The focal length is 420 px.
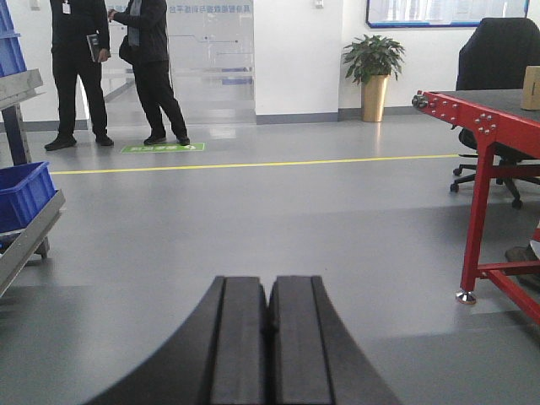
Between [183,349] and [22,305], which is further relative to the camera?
[22,305]

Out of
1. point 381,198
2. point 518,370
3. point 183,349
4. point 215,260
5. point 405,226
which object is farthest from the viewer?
point 381,198

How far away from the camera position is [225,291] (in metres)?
0.10

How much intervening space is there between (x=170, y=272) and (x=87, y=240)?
58.2cm

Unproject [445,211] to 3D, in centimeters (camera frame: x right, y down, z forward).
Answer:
(107.3, 16.0, 246.6)

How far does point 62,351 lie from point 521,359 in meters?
1.56

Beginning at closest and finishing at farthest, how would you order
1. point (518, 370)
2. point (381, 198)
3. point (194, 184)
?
point (518, 370), point (381, 198), point (194, 184)

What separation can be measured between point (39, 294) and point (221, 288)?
193.8cm

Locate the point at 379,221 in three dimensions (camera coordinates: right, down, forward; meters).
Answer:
(0.658, 0.210, 2.351)

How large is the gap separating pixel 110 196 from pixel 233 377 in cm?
284.4

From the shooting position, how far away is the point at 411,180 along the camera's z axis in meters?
2.94

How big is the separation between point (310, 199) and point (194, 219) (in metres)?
0.75

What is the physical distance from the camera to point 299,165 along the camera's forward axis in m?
3.27

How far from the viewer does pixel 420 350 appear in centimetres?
144.1

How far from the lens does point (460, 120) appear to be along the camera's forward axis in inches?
65.05

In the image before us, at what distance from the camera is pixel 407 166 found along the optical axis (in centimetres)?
321.1

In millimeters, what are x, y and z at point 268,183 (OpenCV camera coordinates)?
(48, -4, 2920)

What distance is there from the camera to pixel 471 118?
159.4 cm

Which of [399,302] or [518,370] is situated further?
[399,302]

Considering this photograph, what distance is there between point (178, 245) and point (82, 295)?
51.3 cm

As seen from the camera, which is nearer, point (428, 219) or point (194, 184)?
point (428, 219)

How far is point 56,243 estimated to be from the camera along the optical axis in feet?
7.10

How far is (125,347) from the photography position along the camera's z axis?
1.47 metres
